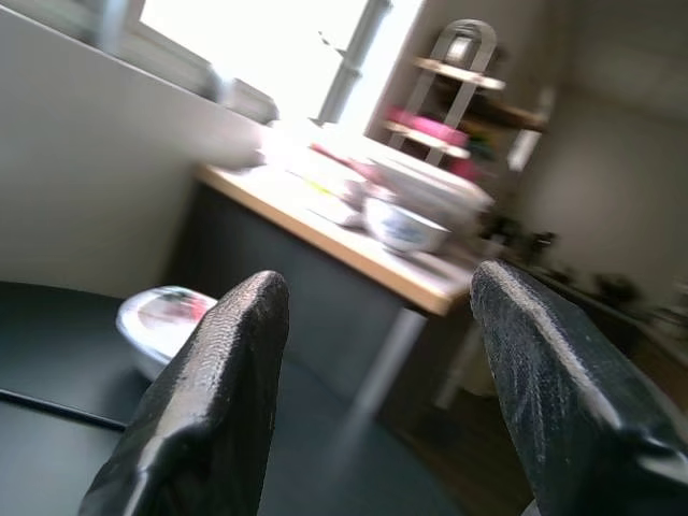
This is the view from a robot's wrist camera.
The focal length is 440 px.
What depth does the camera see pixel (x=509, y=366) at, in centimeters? The camera is 8.2 cm from pixel (x=509, y=366).
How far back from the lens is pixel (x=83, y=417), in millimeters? 331 mm or so.
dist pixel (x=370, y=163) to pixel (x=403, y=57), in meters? Around 0.503 m.
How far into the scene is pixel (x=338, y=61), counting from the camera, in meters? About 1.003 m from the camera.
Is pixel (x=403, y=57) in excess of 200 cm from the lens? No.
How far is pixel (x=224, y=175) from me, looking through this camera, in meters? About 0.662 m from the camera.
